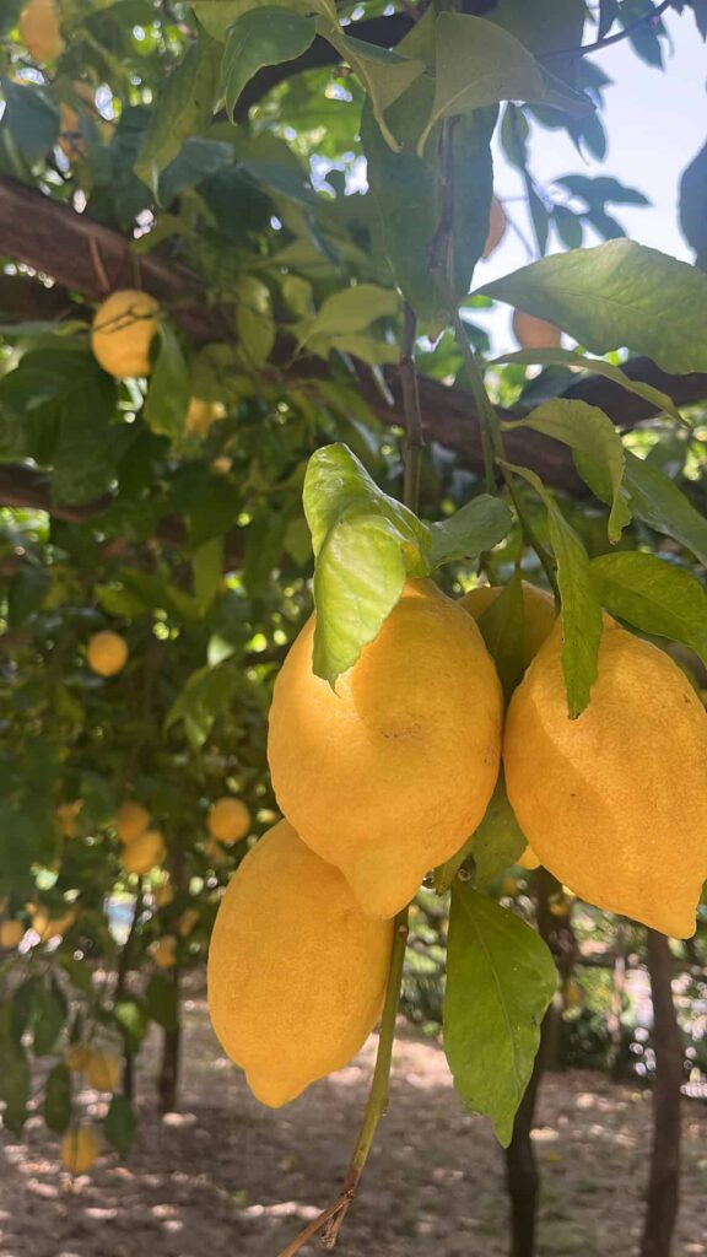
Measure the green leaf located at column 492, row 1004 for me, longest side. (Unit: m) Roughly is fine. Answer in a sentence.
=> The maximum extent of the green leaf located at column 492, row 1004 is roughly 0.09 metres.
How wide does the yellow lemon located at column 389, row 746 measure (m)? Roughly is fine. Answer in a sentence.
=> Width-wise, the yellow lemon located at column 389, row 746 comes in at 0.08 metres.
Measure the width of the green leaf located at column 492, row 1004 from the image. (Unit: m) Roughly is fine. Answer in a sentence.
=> In reality, the green leaf located at column 492, row 1004 is 0.04 metres wide.
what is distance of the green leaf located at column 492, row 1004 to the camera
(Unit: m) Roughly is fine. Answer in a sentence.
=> Seen from the camera, the green leaf located at column 492, row 1004 lies at a depth of 0.57 metres.
